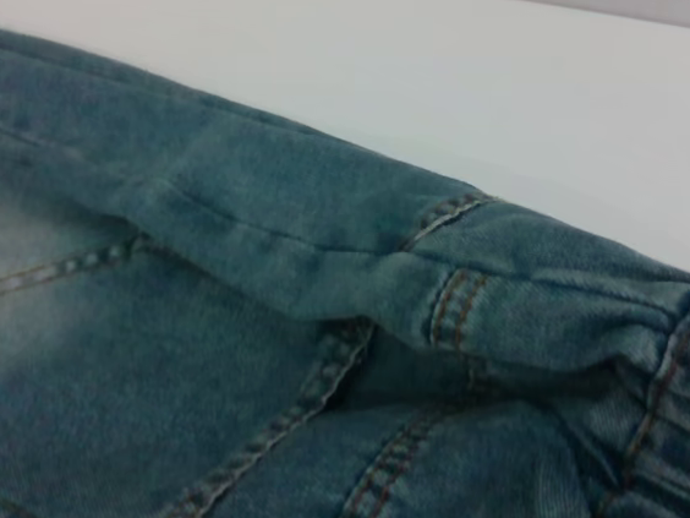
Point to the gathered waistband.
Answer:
(685,394)

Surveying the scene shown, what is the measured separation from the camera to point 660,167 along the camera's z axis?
0.874 feet

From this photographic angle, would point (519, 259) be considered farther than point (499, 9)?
No

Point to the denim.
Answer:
(207,345)

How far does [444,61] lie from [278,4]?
3.63 inches

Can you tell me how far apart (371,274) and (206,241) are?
6.5cm

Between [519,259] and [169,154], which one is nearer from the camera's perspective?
[519,259]

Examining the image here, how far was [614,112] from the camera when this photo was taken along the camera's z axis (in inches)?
11.16

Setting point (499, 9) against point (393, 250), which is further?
point (499, 9)

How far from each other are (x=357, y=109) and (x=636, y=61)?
0.368 feet

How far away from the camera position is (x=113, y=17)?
37.6 cm

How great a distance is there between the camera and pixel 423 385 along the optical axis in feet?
0.720

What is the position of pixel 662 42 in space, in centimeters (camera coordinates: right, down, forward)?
(12.7, -8.6, 29.7)

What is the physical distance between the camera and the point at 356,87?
31.8cm

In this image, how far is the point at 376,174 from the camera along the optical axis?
24.9cm

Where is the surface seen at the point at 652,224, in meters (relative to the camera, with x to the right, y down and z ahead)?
(0.106, -0.012, 0.255)

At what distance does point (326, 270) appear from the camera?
0.228m

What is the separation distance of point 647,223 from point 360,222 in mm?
102

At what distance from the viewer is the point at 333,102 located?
0.316 metres
